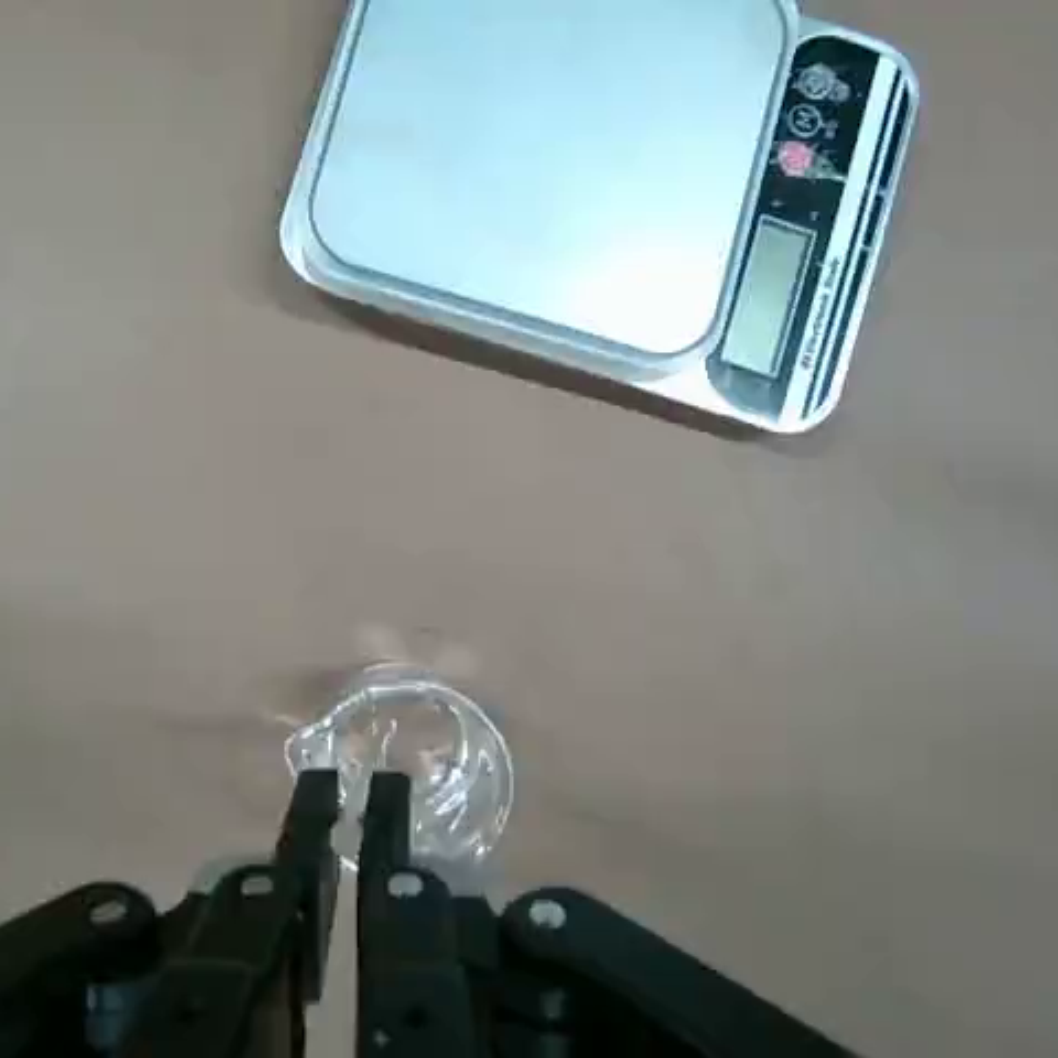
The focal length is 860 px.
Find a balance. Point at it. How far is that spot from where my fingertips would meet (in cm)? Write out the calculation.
Where the fingertips would meet: at (357, 818), depth ≈ 15.6 cm
Balance: at (552, 177), depth ≈ 27.8 cm
Ahead = object depth − fingertip depth = 27.8 − 15.6 = 12.2 cm
Right of the fingertips ≈ 5.7 cm
Down from the fingertips ≈ -16.9 cm
Total distance = √(ahead² + right² + down²) = √(12.2² + 5.7² + (-16.9)²) = 21.6 cm
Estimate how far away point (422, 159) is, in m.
0.28
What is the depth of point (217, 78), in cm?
30.7
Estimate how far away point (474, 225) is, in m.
0.28
